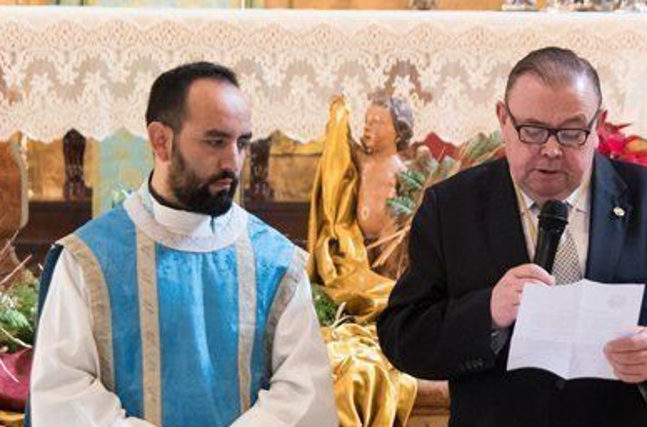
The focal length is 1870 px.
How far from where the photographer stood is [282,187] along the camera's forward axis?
10848 mm

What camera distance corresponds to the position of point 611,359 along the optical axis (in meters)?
3.10

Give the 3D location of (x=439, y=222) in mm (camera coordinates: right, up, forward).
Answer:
(211, -16, 3407)

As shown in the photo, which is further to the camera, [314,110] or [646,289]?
[314,110]

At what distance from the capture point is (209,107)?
10.4 feet

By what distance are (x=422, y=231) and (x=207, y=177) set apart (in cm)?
44

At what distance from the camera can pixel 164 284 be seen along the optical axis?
10.8ft

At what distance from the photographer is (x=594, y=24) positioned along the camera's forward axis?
245 inches

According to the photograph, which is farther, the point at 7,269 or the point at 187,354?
the point at 7,269

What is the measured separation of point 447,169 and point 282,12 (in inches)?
30.5

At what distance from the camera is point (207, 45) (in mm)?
6303

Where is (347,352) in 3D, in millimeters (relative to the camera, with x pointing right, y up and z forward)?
(69, -397, 5338)

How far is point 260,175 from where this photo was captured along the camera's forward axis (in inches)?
365

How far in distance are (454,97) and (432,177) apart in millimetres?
379

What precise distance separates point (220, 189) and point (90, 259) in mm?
267

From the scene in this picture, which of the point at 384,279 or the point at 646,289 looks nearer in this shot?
the point at 646,289

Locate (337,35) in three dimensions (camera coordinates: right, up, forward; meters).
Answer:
(0.05, 0.59, 6.29)

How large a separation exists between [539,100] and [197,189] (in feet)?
1.99

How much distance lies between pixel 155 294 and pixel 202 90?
1.24ft

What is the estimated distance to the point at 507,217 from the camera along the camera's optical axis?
3.34 meters

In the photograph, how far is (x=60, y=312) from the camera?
3299 millimetres
